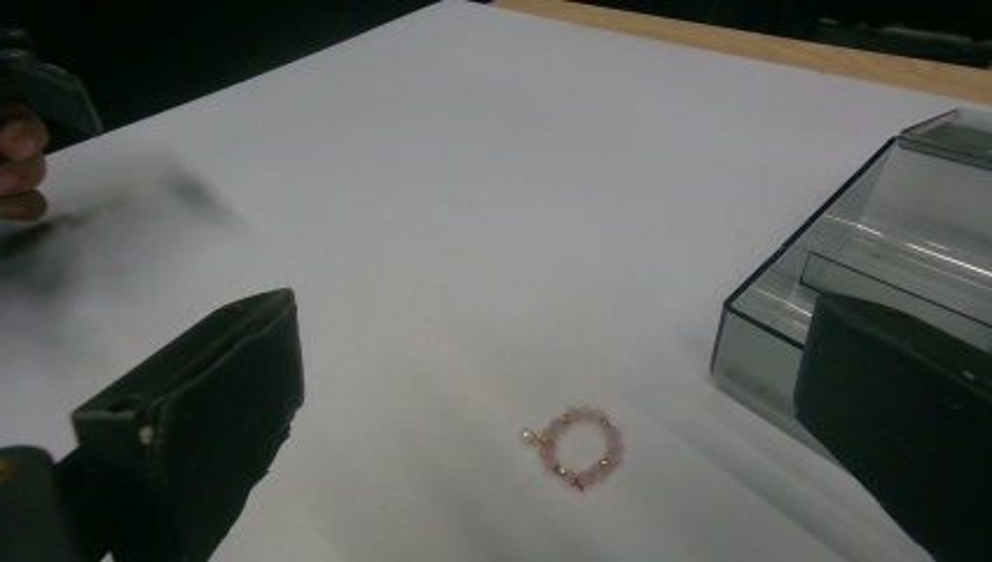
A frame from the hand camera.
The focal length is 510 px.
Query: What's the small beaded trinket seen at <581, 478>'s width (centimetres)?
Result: 2.7 cm
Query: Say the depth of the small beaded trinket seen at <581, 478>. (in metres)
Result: 0.163 m
